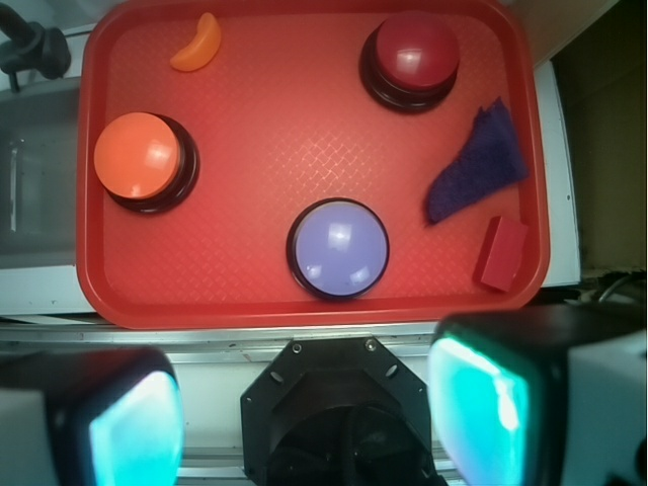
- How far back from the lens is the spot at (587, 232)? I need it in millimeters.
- 289 millimeters
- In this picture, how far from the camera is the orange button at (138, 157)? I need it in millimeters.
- 257 millimeters
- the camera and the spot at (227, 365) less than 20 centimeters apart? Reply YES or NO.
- NO
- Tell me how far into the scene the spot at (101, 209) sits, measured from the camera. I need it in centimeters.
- 28.4 centimeters
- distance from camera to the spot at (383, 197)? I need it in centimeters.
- 29.0 centimeters
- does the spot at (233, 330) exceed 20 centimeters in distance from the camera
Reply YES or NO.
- YES
